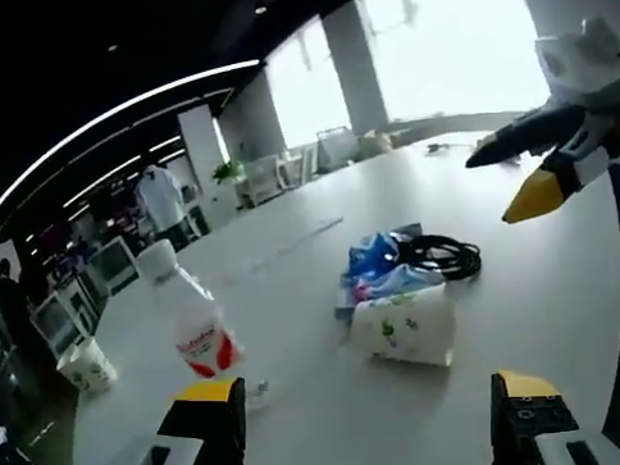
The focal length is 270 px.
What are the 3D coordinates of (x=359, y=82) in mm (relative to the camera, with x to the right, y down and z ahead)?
(482, -1738, 2757)

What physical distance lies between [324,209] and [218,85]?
504.1 cm

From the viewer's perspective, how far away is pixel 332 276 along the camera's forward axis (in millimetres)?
415

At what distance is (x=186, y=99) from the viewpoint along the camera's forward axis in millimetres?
4417

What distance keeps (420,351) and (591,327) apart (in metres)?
0.185

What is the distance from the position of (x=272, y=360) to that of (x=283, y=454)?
0.397ft

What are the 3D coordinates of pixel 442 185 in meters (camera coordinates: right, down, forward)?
(0.342, -0.133, 0.648)

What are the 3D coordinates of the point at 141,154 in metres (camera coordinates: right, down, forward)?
(-3.628, -1.718, 4.799)

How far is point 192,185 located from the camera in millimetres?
5380

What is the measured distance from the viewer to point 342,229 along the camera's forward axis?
578 mm

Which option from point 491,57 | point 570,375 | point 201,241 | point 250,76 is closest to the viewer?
point 570,375

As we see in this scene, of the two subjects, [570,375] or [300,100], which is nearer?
[570,375]

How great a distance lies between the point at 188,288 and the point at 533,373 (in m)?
0.291

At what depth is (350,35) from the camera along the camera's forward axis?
98.90 inches

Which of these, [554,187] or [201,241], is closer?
[554,187]

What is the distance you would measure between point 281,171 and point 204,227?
3.913 ft

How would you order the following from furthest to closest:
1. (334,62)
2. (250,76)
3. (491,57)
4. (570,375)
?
1. (250,76)
2. (334,62)
3. (491,57)
4. (570,375)

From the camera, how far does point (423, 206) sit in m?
0.551

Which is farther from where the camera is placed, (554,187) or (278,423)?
(278,423)

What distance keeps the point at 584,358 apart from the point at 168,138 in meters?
6.389

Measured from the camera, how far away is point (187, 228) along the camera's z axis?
2.732 meters

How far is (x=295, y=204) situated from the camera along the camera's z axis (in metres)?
0.954

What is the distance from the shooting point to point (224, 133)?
231.26 inches
